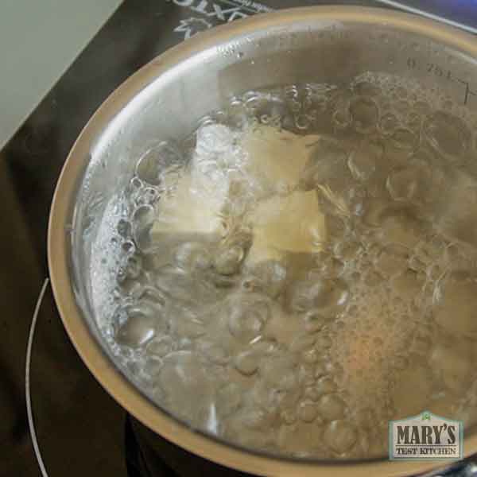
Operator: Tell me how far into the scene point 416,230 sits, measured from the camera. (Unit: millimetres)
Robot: 373 mm
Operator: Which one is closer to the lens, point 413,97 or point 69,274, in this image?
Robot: point 69,274
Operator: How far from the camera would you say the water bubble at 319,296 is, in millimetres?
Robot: 356 mm
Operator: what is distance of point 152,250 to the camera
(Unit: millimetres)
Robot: 372 mm
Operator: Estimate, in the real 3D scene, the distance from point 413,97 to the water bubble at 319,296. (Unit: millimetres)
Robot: 89 mm
